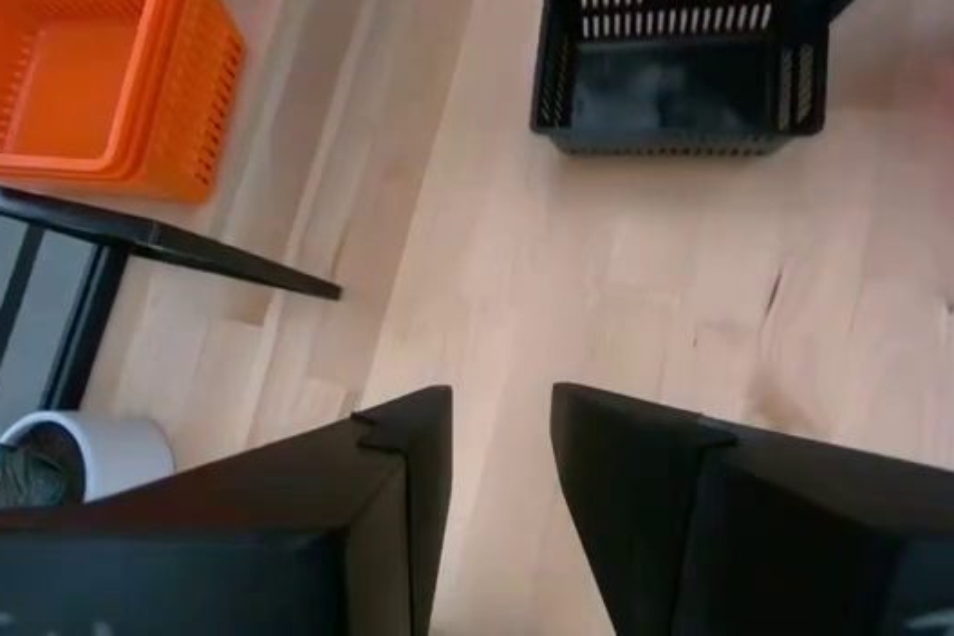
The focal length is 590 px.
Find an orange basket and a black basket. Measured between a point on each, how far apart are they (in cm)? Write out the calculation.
Orange basket: at (53, 87), depth ~ 30.5 cm
Black basket: at (683, 65), depth ~ 39.4 cm
Difference in the image plane ~ 37.2 cm
Depth difference = 39.4 - 30.5 = 8.9 cm
Straight-line distance = sqrt(difference in the image plane**2 + depth difference**2) = sqrt(37.2**2 + 8.9**2) = 38.2 cm
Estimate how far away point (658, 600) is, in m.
0.071
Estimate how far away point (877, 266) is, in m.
0.360
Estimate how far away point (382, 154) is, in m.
0.449
